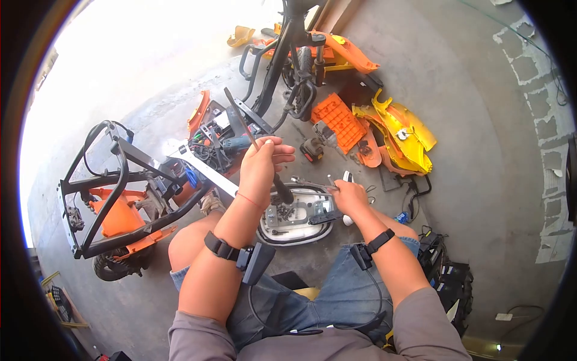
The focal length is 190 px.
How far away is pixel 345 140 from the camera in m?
1.06

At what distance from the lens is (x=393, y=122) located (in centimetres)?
95.5

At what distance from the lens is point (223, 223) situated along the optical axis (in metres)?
0.26

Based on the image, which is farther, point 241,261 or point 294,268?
point 294,268

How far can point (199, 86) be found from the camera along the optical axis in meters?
0.82

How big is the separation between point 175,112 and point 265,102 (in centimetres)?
53.1

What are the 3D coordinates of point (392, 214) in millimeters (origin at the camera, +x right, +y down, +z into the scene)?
(613, 227, 1116)

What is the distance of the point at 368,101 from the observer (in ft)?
3.39

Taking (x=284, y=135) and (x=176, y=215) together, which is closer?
(x=176, y=215)

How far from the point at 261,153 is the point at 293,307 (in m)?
0.38

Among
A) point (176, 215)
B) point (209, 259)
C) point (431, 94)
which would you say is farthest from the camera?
point (431, 94)

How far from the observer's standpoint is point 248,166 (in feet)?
0.93

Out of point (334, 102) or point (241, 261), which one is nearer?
point (241, 261)

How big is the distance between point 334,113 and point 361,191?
75.6 centimetres

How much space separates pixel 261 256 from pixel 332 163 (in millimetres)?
817

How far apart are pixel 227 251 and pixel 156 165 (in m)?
0.49

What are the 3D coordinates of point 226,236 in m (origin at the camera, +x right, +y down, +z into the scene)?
(-0.110, 0.083, 0.252)

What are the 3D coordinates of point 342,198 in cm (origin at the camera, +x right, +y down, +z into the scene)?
(10.4, 4.6, 45.1)

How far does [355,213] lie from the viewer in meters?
0.41

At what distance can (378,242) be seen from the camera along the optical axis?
1.180 ft

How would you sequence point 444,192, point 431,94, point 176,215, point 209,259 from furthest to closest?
point 444,192
point 431,94
point 176,215
point 209,259

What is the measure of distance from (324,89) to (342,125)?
273 millimetres

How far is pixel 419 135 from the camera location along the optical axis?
0.95 meters
